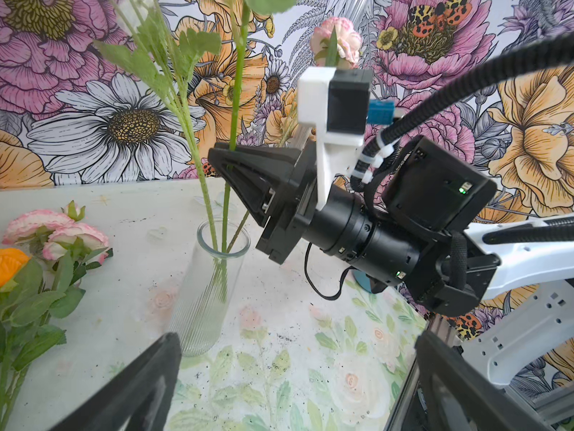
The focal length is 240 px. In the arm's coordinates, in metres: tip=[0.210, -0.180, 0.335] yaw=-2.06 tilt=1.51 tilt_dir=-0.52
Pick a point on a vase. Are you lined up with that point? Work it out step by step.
Vase: pixel (205, 292)
Going straight down, the gripper lands: below the image
Error right in the image ≈ -0.043 m
Error up in the image ≈ 0.165 m
Image right, in the arm's axes = (cos(yaw), sin(yaw)) = (cos(-2.06), sin(-2.06)) = (-0.470, -0.883)
Image up, in the arm's axes = (-sin(yaw), cos(yaw)) = (0.883, -0.470)
Move = error right · image right + error up · image up = -0.043 · (-0.470, -0.883) + 0.165 · (0.883, -0.470) = (0.166, -0.040) m
Goal = tip + move = (0.210, -0.180) + (0.166, -0.040) = (0.376, -0.220) m
Distance to move = √(0.166² + (-0.040)²) = 0.171 m
Lined up (within 0.02 m)? 0.171 ≥ 0.02, so no
